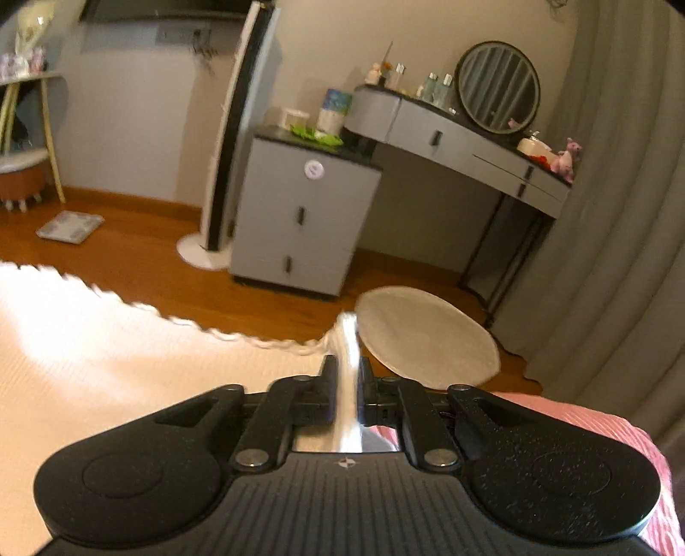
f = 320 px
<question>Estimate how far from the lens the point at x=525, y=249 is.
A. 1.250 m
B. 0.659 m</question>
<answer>A</answer>
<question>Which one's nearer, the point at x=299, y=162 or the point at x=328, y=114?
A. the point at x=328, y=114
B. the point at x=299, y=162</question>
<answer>B</answer>
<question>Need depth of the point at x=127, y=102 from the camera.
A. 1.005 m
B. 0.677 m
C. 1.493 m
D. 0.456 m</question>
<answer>A</answer>
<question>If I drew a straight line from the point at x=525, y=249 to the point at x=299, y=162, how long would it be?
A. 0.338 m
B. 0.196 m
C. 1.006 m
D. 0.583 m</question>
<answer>C</answer>
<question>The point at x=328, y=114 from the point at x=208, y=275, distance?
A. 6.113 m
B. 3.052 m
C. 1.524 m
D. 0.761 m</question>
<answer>D</answer>
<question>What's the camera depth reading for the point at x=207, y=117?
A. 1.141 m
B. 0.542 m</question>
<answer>A</answer>
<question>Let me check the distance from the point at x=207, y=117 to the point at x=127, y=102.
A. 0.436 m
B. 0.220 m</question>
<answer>A</answer>
